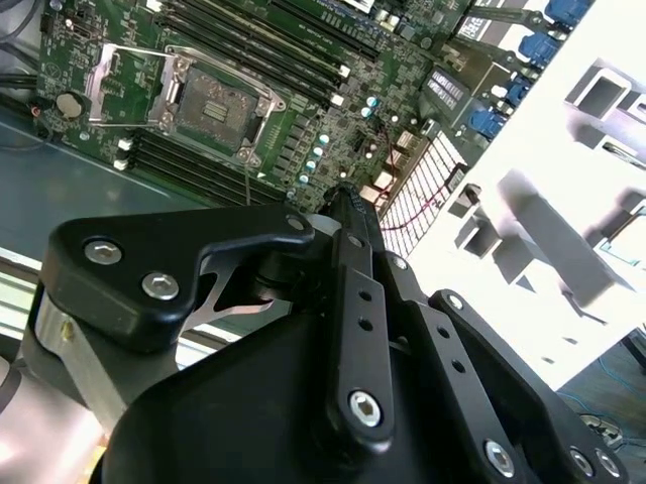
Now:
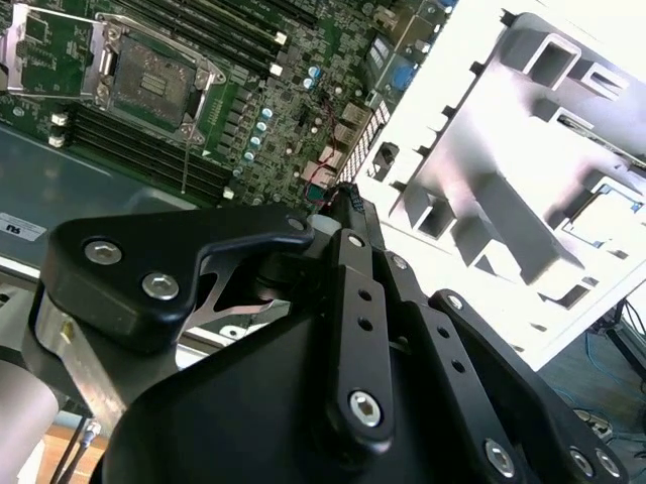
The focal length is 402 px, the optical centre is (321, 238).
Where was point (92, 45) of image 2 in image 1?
[163, 76]
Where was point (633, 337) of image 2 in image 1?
[645, 343]
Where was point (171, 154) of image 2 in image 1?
[227, 176]
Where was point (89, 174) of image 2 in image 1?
[149, 196]
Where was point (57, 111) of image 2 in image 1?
[124, 136]
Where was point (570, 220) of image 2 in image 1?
[608, 240]
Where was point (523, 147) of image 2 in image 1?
[565, 171]
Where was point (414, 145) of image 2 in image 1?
hidden
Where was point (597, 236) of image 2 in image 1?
[634, 255]
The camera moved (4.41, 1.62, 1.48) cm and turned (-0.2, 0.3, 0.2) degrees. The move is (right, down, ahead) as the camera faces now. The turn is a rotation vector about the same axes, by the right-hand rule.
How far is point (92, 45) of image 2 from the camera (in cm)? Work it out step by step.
Same point in image 1: (163, 76)
Lens distortion: small
Corrected for the turn = (163, 76) rotated by (0.2, -0.3, -0.2) degrees = (160, 75)
Shift in x = 160 - 92 = 68 px
Pixels from centre = 160 - 321 = -161 px
Depth = (focal length * move right - pixels from centre * move ahead) / shift = (402 * 4.41 - (-161) * 1.48) / 68 = (1772.82 - (-238.28)) / 68 = 2011.1 / 68 = 29.6 cm
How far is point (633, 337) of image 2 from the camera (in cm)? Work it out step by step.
Same point in image 1: (645, 343)
Lens distortion: small
Corrected for the turn = (645, 343) rotated by (0.2, -0.3, -0.2) degrees = (642, 340)
Shift in x = 642 - 633 = 9 px, too small to triangulate
Estimated depth ≈ 112.5 cm
